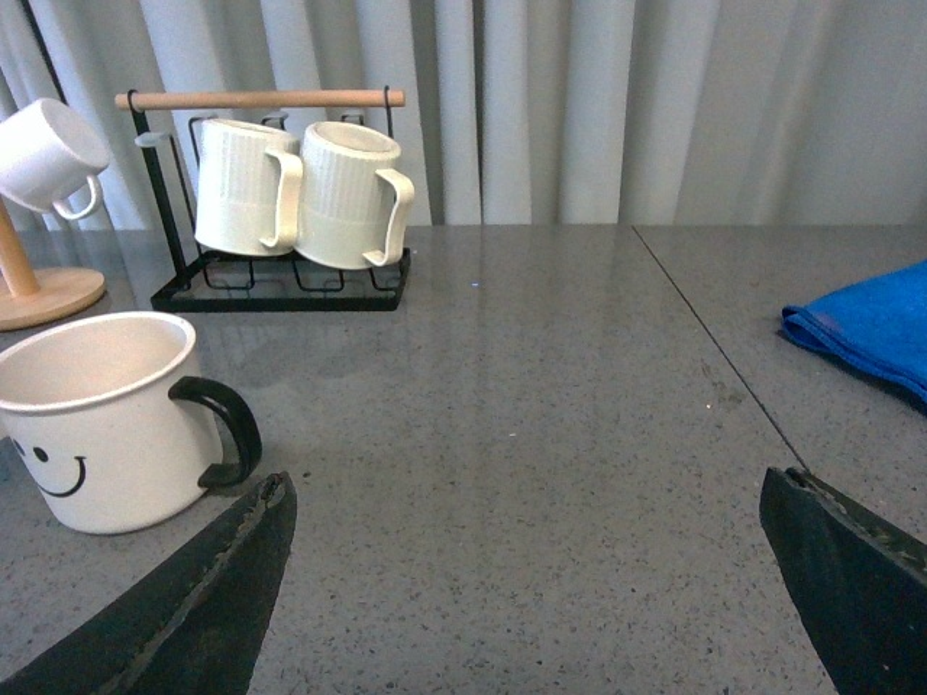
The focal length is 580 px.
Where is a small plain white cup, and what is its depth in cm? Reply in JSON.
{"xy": [355, 206], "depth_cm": 44.5}
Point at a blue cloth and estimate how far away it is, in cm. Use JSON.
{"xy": [871, 325], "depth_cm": 43.0}
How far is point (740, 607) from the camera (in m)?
0.26
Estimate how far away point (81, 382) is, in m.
0.32
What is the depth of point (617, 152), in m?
0.69
